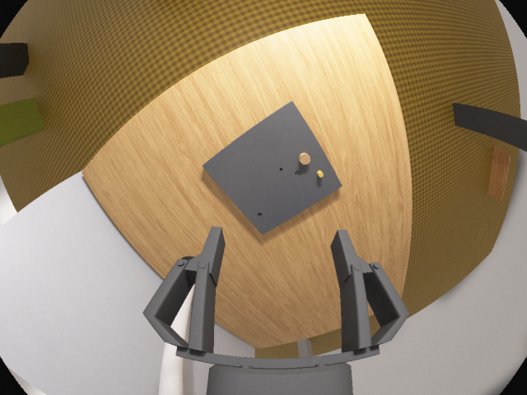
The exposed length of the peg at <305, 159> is 1.1cm.
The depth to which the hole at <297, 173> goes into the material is 0.4cm.
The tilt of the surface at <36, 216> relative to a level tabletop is 90 degrees.
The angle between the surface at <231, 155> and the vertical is 90 degrees.
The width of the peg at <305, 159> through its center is 2.1cm.
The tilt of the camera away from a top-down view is 27 degrees.
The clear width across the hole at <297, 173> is 1.3cm.
